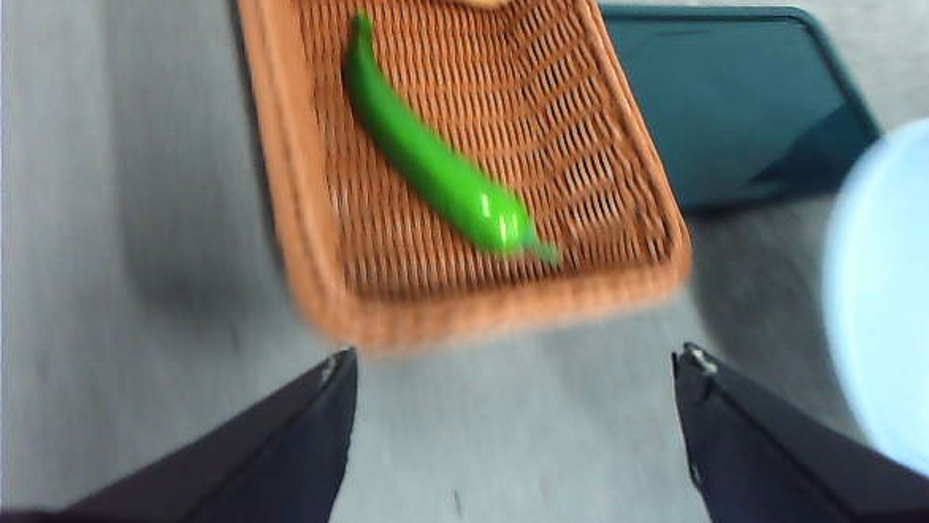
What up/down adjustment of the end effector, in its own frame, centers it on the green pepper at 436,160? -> 0.9 inches down
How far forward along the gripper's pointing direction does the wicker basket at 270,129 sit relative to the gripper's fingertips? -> 7.5 inches
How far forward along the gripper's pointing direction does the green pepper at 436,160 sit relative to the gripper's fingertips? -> 9.1 inches
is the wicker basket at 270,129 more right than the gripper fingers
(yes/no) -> no
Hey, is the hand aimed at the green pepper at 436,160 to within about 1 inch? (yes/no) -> no
